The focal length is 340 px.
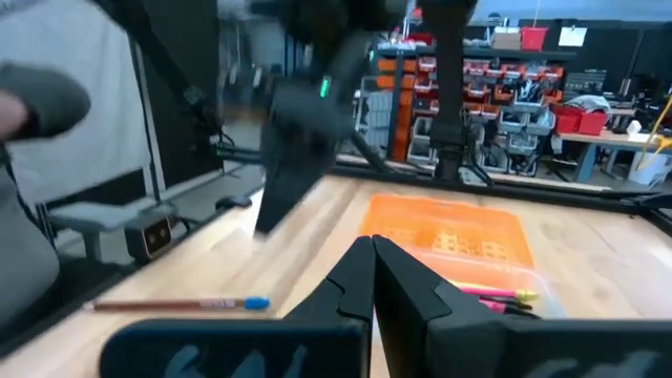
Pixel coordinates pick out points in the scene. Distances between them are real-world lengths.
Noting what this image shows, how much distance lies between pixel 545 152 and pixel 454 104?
1.998m

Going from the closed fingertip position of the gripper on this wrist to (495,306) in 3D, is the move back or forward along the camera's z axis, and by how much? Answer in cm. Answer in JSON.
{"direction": "forward", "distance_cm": 24.1}

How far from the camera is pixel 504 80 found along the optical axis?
2.144m

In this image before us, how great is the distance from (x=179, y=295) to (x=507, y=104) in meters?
2.293

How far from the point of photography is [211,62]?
3076mm

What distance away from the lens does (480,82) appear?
2224 millimetres

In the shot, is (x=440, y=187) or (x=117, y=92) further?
(x=117, y=92)

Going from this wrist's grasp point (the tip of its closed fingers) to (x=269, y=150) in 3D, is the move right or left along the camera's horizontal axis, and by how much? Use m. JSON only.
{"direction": "left", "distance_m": 0.062}

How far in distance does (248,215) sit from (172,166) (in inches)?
101.84

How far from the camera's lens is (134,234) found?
0.404 m

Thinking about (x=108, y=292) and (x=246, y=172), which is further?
(x=246, y=172)

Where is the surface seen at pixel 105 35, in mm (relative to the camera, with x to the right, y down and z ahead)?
(-1472, -988, 2130)

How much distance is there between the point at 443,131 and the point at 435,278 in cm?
65.9

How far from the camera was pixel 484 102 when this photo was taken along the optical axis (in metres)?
2.237

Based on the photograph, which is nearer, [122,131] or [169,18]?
[122,131]

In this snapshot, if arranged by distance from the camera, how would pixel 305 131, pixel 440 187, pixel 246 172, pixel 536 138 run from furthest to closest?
pixel 246 172 → pixel 536 138 → pixel 440 187 → pixel 305 131

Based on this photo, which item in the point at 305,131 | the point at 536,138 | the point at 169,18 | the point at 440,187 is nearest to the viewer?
the point at 305,131

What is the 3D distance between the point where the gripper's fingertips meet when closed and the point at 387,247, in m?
0.015

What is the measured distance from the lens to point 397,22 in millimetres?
321

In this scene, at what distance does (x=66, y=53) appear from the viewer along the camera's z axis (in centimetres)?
192.9

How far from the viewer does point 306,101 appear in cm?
23.0

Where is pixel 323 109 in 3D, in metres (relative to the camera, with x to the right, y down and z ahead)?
(-0.009, -0.054, 0.227)

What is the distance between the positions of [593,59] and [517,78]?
2.201 m

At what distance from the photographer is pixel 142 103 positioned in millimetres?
2448

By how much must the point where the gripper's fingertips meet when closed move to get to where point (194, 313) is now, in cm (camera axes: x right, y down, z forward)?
(-15.5, 10.6, 23.3)

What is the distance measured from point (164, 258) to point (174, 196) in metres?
2.692

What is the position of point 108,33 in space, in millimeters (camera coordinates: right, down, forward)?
(-1466, -1011, 2150)
